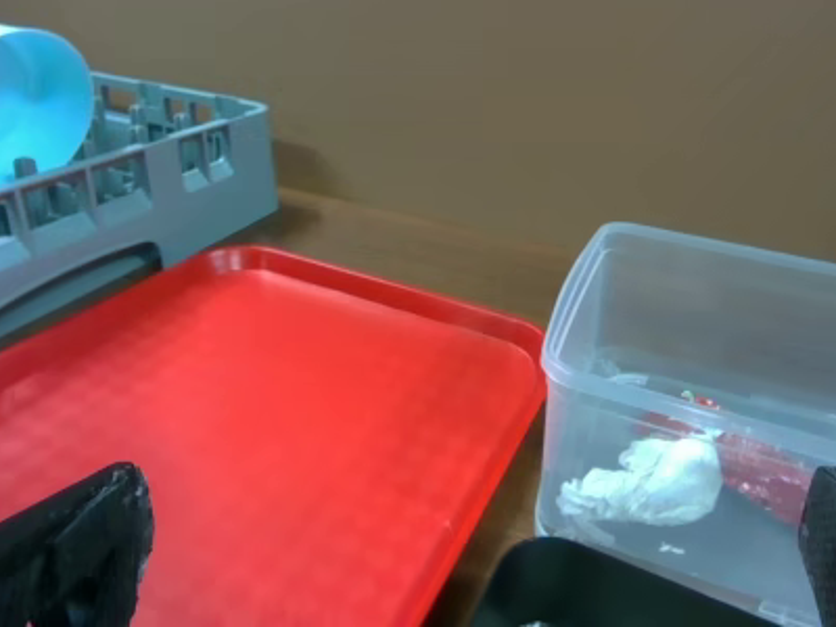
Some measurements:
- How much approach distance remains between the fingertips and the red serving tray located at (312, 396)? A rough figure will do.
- ~26 cm
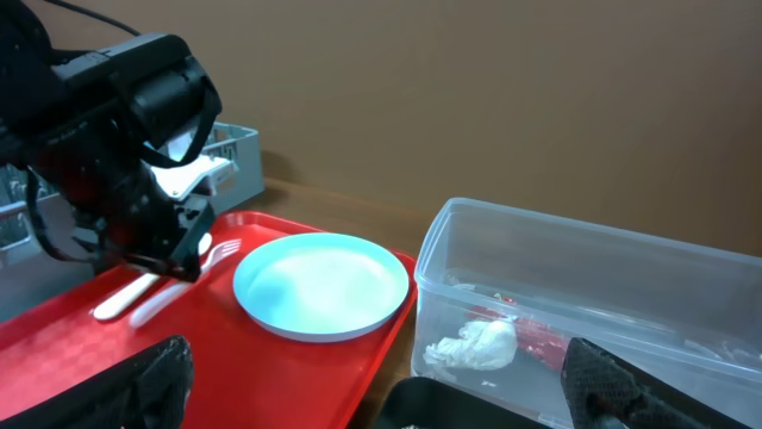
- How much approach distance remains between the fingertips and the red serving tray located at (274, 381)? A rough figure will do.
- ~15 cm
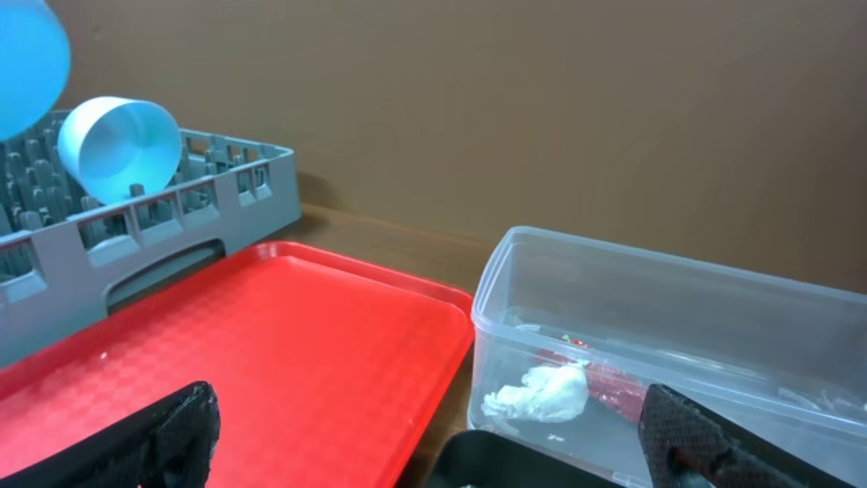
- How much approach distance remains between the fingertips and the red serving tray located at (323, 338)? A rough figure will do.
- ~26 cm
